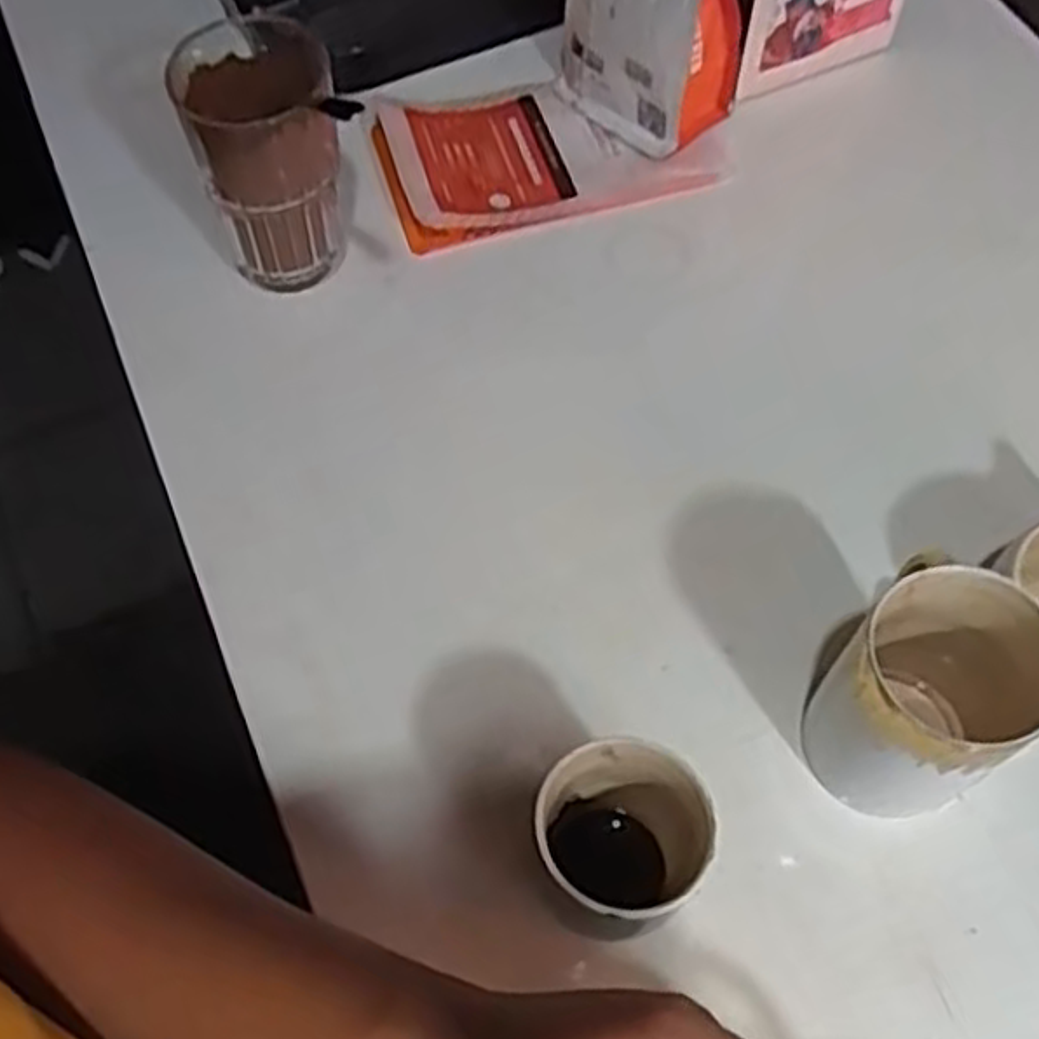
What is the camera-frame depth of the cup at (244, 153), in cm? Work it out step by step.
Opposite edges: (224, 17), (327, 276)
Actual span parallel to the image plane ~ 14.7 cm
Span in pixels = sqrt((327 - 224)**2 + (276 - 17)**2) = 279 px
Focal length ~ 1070 px
Depth = focal length * actual span / span in pixels = 1070 * 14.7 / 279 = 56.4 cm
